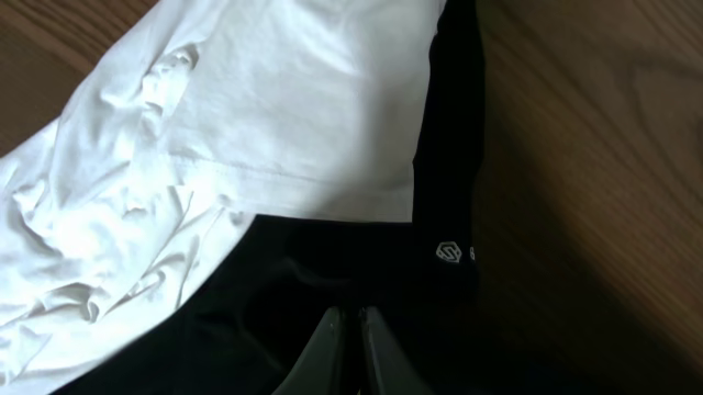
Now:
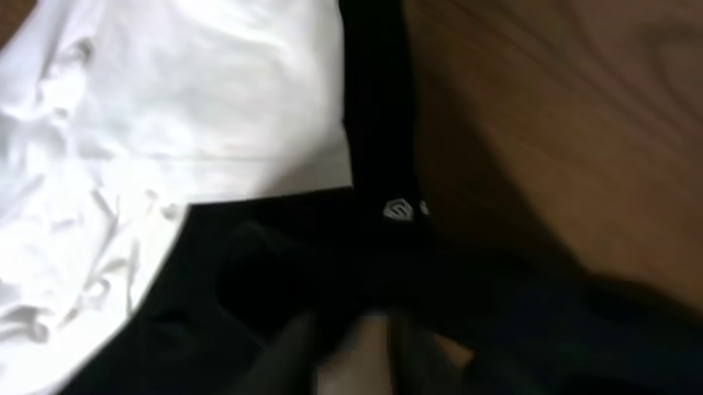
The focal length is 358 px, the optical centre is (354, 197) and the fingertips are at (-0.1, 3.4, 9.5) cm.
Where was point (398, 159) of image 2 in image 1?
[455, 204]
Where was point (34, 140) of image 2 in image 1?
[126, 130]
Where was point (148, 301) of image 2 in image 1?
[197, 297]
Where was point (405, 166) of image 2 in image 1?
[461, 211]
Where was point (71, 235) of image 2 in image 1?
[141, 224]
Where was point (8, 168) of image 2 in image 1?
[96, 151]
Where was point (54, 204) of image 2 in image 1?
[131, 192]
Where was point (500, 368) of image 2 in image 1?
out of view
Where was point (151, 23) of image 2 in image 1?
[257, 40]
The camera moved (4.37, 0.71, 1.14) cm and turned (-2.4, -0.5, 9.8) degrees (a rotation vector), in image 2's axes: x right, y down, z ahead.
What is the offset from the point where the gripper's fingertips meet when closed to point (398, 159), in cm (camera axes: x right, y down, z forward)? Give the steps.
Match in image 1: (455, 204)
Lens distortion: small
Corrected for the turn = (455, 204) rotated by (2.4, 0.5, -9.8) degrees = (457, 171)
Disparity in x = 457 - 398 = 59 px
Pixels from centre = 457 - 354 = 103 px
Depth = (focal length × move right - pixels from centre × move ahead) / disparity = (358 × 4.37 - 103 × 1.14) / 59 = (1564.46 - 117.42) / 59 = 1447.04 / 59 = 24.5 cm
Right of the camera = (x - centre x) × depth / focal length = (398 - 354) × 24.5 / 358 = 3.0 cm
Down from the camera = (y - centre y) × depth / focal length = (159 - 197) × 24.5 / 358 = -2.6 cm
Offset = (right, down, depth) - fingertips = (3.0, -2.6, 24.5) - (-0.1, 3.4, 9.5) = (3.1, -6.0, 15.0) cm
Is that point where the fingertips would close? no
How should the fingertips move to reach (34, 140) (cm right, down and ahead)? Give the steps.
Match in image 1: (126, 130)
Lens distortion: small
Corrected for the turn = (126, 130) rotated by (2.4, 0.5, -9.8) degrees = (120, 155)
Disparity in x = 120 - 34 = 86 px
Pixels from centre = 120 - 354 = -234 px
Depth = (focal length × move right - pixels from centre × move ahead) / disparity = (358 × 4.37 - (-234) × 1.14) / 86 = (1564.46 - (-266.76)) / 86 = 1831.22 / 86 = 21.3 cm
Right of the camera ≈ -19.3 cm
Down from the camera ≈ -3.4 cm
Offset = (right, down, depth) - fingertips = (-19.3, -3.4, 21.3) - (-0.1, 3.4, 9.5) = (-19.2, -6.8, 11.8) cm
Is that point where the fingertips would close? no
